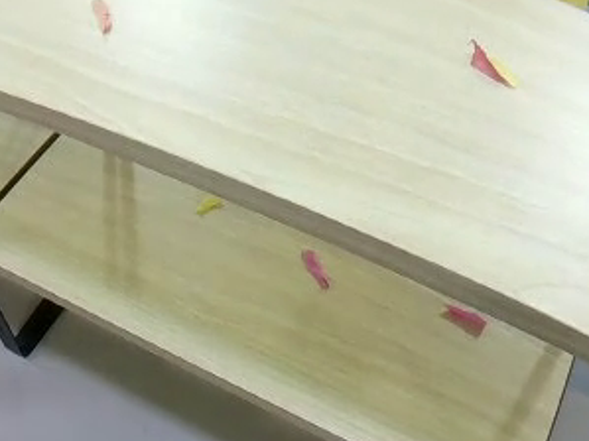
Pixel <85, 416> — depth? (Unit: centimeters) Pixel <85, 416> sits about 57.1cm away.
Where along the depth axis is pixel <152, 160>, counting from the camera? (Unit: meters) The depth is 0.271m.
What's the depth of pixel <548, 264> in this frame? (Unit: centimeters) About 24.4cm from the camera.
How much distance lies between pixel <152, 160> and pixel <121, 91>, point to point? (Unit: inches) I'd say 1.4in.
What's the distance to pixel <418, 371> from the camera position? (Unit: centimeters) I'd say 41.3cm.
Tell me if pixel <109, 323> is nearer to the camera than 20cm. no
